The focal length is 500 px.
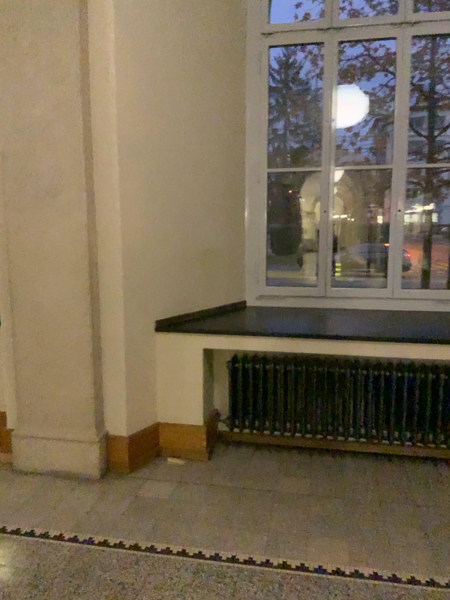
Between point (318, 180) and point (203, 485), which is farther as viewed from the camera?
point (318, 180)

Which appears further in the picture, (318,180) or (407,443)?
(318,180)

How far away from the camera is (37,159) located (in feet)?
9.77

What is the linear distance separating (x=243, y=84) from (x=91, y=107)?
5.03 ft

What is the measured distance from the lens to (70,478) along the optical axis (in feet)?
10.3

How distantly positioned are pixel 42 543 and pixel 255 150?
122 inches

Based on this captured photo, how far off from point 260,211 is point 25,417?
234cm

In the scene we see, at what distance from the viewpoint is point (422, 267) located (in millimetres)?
4004

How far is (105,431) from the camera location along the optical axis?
10.4 ft

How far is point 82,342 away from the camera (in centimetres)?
309

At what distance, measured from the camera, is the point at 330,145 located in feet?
13.1

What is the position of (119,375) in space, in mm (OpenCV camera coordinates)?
(-661, 516, 3162)

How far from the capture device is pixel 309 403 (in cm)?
348

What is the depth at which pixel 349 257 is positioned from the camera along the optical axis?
408cm

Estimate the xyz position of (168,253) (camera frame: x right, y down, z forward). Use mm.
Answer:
(-383, -279, 3467)

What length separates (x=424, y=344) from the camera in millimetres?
3074

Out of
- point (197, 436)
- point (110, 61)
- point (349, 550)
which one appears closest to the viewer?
point (349, 550)

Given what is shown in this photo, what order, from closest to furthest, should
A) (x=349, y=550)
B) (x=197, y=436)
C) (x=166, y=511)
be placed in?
1. (x=349, y=550)
2. (x=166, y=511)
3. (x=197, y=436)

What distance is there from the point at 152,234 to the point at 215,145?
0.97 m

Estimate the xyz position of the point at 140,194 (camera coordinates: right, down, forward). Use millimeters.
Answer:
(-531, -629, 3180)

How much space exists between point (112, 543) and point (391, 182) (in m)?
3.14

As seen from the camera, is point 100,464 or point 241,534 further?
point 100,464

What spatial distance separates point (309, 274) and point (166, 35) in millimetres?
2078
